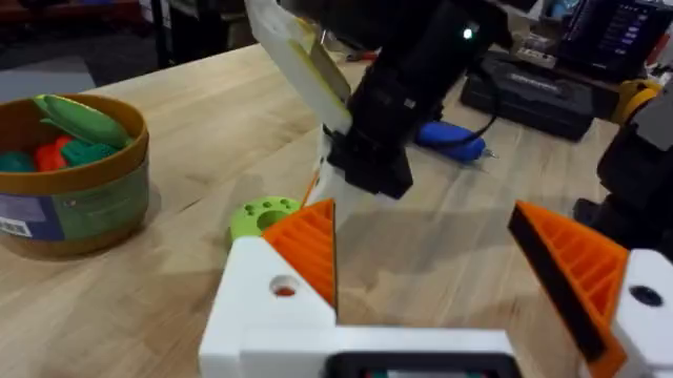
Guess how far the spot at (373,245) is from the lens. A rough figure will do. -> 41 cm
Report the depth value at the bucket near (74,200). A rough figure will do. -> 30 cm
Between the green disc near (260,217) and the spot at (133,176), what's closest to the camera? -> the spot at (133,176)
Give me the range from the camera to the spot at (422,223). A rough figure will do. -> 45 cm
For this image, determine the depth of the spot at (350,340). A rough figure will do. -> 9 cm
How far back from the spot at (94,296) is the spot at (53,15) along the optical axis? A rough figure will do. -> 244 cm
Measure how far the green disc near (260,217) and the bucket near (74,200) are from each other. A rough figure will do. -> 16 cm
